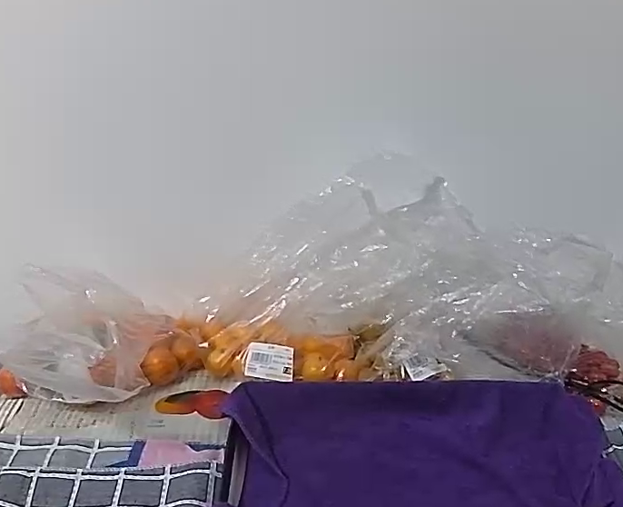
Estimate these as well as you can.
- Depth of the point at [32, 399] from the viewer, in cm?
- 55.0 cm
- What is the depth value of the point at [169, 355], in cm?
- 58.6 cm
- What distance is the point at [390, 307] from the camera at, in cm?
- 59.0 cm
